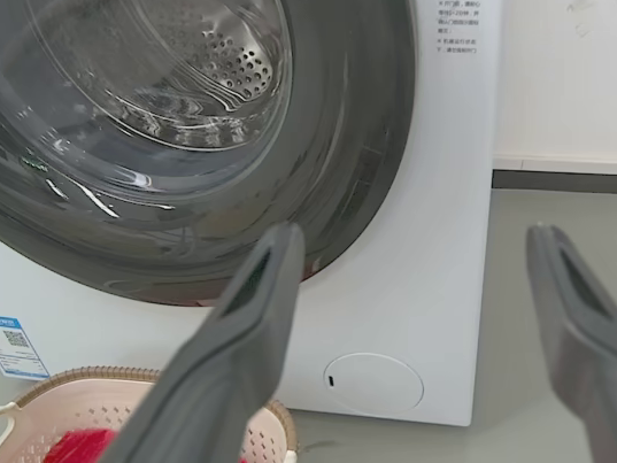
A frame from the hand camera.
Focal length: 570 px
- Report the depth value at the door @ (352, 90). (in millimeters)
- The distance from the camera to the door @ (352, 90) is 394 mm.
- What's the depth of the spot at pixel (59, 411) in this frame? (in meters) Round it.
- From where the picture was taken, the spot at pixel (59, 411) is about 0.64 m away.
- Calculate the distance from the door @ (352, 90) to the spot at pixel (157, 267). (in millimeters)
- Going straight from the door @ (352, 90) to the spot at pixel (157, 267) covers 266 mm.
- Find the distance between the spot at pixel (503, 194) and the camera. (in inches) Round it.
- The z-distance from the camera to the spot at pixel (503, 194) is 43 in.
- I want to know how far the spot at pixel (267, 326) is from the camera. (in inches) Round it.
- The spot at pixel (267, 326) appears at a camera distance of 4 in.
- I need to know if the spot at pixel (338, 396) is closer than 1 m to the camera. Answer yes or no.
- Yes.
